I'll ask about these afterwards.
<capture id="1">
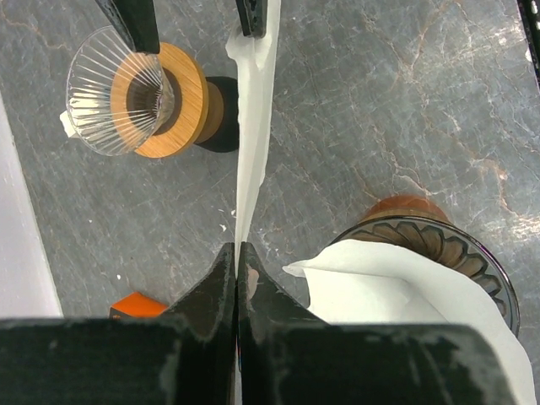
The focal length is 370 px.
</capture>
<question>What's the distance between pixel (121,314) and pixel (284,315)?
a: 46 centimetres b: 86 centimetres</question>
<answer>a</answer>
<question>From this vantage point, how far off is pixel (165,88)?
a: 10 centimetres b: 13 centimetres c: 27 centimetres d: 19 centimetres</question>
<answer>c</answer>
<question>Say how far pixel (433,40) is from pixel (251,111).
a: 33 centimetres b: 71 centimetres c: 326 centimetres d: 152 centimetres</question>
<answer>a</answer>
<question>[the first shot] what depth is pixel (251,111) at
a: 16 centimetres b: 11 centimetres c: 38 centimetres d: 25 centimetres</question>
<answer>b</answer>
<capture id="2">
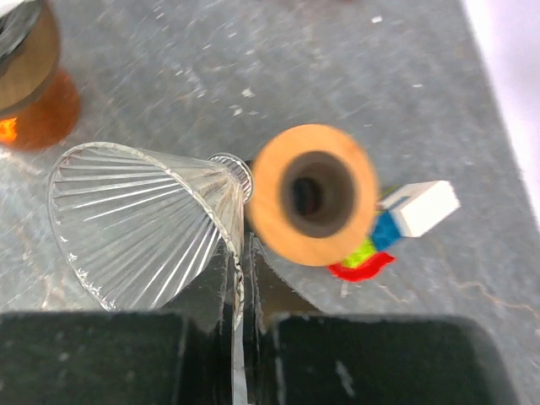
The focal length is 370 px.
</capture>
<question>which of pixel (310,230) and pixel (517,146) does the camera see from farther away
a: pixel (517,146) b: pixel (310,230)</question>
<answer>a</answer>
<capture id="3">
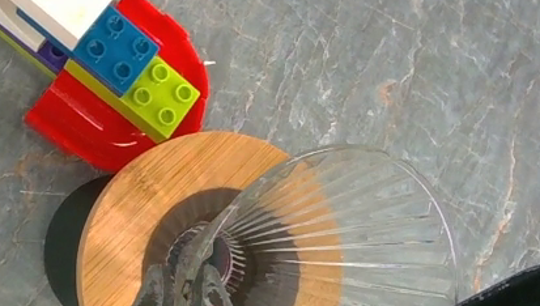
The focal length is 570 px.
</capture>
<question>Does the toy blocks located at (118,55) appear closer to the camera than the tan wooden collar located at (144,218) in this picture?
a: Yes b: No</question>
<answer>b</answer>
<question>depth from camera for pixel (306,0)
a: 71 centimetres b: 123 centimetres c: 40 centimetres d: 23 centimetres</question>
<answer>c</answer>
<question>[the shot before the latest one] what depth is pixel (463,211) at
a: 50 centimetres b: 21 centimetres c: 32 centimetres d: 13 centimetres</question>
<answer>a</answer>
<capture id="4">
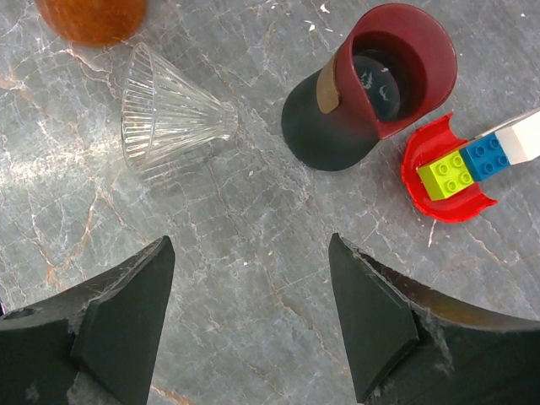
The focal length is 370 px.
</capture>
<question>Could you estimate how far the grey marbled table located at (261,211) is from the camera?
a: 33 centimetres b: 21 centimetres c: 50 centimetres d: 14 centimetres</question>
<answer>a</answer>
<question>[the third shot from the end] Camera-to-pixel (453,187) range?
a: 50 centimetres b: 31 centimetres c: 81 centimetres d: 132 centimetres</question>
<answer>a</answer>
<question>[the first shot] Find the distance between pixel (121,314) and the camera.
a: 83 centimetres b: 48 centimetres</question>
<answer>b</answer>
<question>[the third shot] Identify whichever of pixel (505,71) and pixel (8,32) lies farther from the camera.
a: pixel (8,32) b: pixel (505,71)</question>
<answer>b</answer>
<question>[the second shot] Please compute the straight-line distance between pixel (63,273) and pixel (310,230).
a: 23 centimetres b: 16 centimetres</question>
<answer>a</answer>
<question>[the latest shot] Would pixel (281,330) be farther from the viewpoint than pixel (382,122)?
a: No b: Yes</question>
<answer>b</answer>
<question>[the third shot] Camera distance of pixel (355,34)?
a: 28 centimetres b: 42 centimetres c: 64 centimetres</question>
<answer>b</answer>
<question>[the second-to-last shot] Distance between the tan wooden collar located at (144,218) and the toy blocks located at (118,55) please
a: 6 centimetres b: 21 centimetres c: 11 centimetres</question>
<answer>c</answer>
